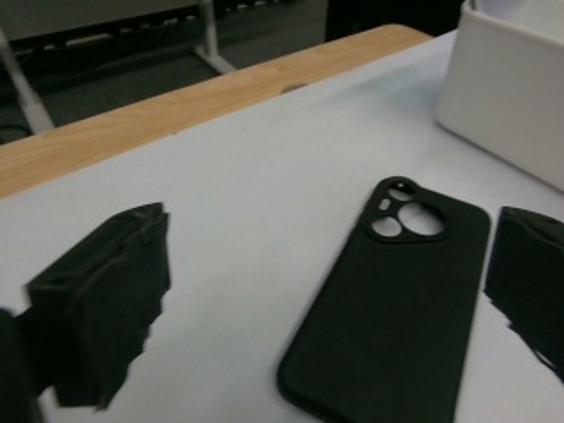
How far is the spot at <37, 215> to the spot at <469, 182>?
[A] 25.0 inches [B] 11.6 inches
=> [B]
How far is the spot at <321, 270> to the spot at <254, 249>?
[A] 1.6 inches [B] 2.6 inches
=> [A]
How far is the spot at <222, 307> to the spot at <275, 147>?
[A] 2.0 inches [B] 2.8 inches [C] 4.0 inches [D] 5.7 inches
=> [D]
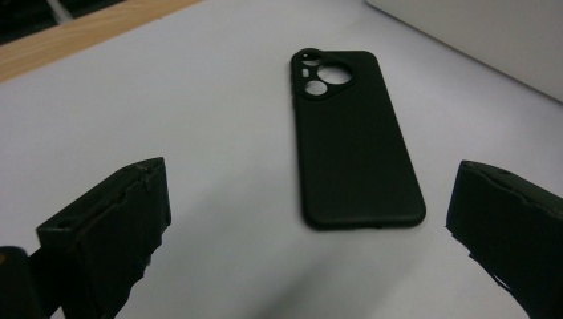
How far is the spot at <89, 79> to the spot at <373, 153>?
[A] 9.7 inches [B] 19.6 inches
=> [A]
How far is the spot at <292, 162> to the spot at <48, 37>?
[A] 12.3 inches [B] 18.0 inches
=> [A]
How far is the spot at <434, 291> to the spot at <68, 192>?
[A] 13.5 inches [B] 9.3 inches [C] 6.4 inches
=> [B]
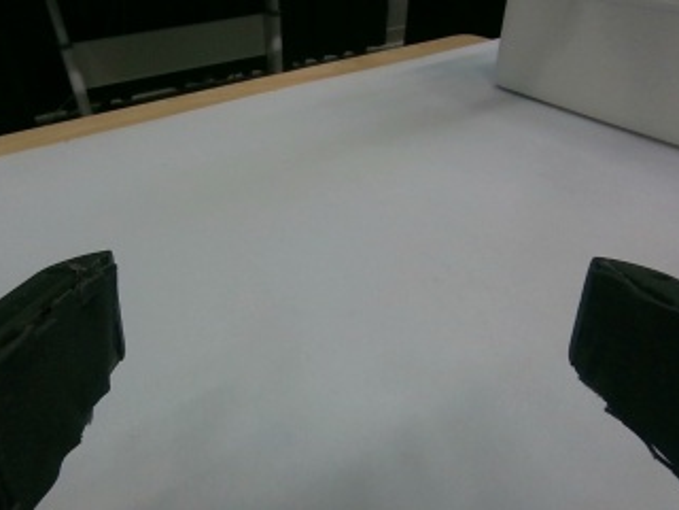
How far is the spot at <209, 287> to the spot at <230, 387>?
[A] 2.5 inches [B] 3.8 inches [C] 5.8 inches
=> [A]
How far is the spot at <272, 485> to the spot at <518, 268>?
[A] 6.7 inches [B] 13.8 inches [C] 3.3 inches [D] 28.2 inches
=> [A]
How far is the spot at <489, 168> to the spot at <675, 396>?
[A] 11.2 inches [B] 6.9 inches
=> [A]
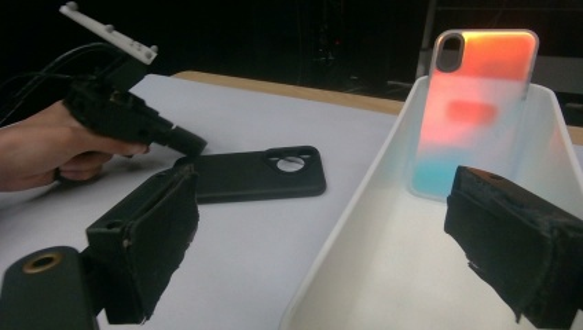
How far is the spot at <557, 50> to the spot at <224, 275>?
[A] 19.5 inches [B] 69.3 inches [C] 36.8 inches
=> [B]
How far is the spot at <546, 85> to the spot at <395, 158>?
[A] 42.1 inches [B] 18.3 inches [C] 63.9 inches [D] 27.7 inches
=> [C]
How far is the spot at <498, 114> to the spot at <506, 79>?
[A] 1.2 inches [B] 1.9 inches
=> [A]
